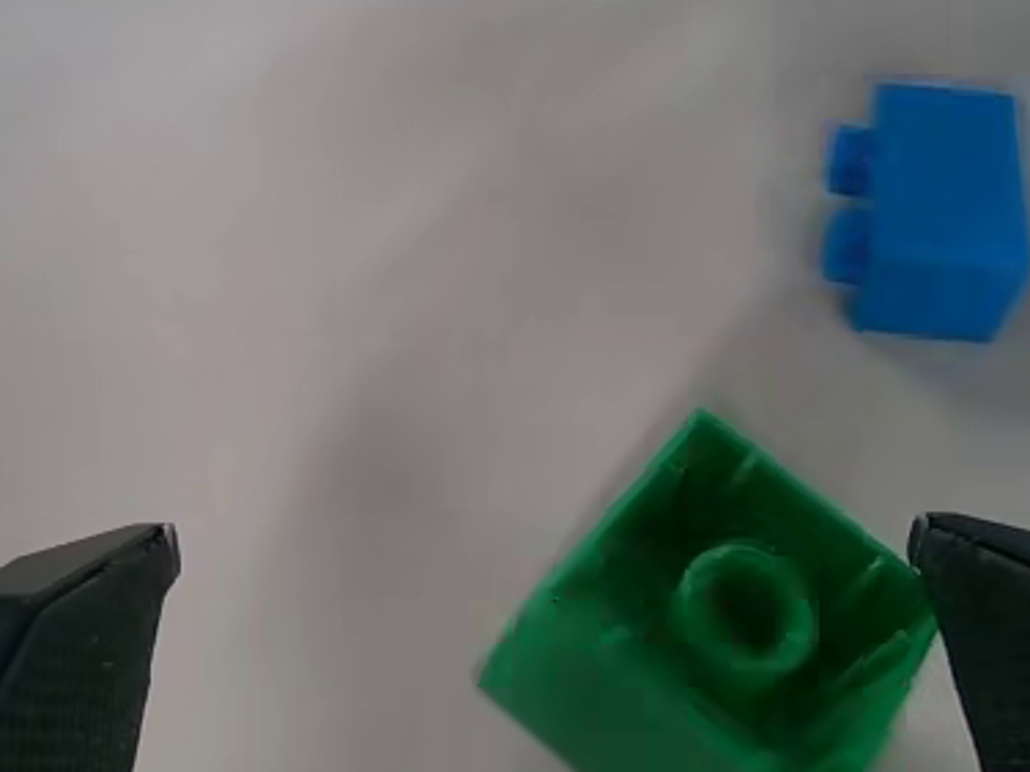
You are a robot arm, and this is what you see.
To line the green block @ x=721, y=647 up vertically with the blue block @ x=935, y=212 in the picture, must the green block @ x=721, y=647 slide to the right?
yes
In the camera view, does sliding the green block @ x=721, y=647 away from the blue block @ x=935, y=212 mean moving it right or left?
left
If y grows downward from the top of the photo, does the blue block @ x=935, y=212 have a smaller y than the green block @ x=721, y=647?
yes
